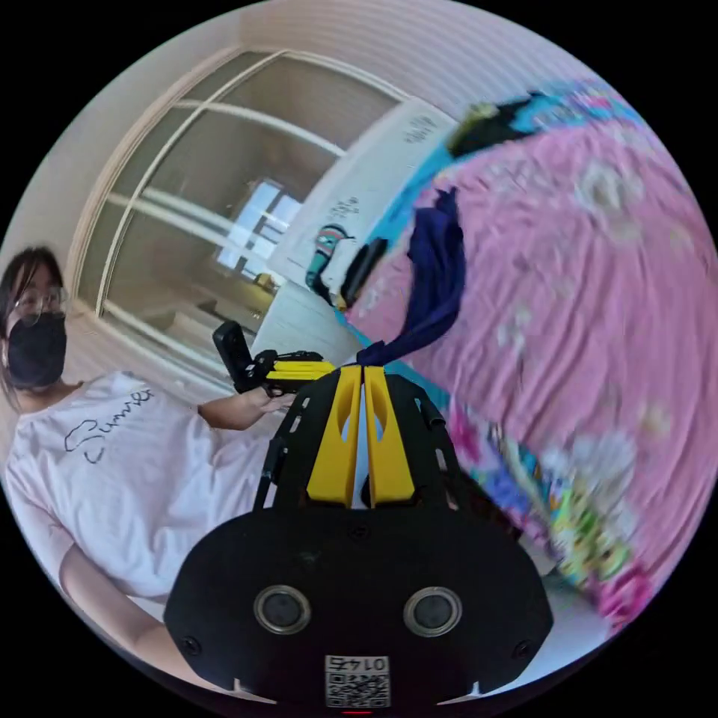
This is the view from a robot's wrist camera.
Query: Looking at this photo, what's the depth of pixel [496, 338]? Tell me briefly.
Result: Looks like 24.3 centimetres.
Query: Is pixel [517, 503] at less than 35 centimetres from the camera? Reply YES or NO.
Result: YES
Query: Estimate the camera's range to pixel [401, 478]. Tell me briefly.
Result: It's 6.2 centimetres away.
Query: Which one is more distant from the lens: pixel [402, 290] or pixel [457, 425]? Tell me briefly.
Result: I think pixel [402, 290].
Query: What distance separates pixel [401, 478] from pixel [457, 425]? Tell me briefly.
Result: 25.8 centimetres
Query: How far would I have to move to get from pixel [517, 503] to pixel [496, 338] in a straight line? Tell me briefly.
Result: About 21.0 centimetres, straight-line.
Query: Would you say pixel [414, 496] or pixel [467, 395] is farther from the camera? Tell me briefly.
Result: It would be pixel [467, 395].
